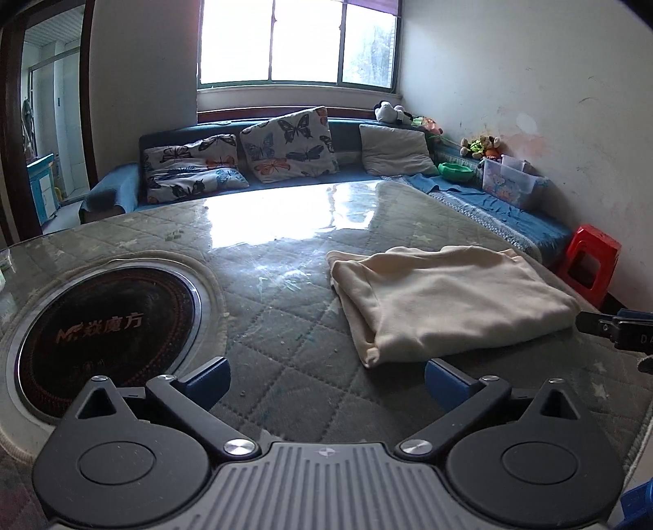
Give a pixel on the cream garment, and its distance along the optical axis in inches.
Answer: (x=449, y=300), 11 inches
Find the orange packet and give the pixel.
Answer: There isn't an orange packet in this view.
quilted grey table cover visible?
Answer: Yes
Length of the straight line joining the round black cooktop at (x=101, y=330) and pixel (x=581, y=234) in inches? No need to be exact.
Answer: ~71 inches
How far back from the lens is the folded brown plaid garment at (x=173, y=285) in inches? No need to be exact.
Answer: I'd need a view that shows the folded brown plaid garment, and this one doesn't.
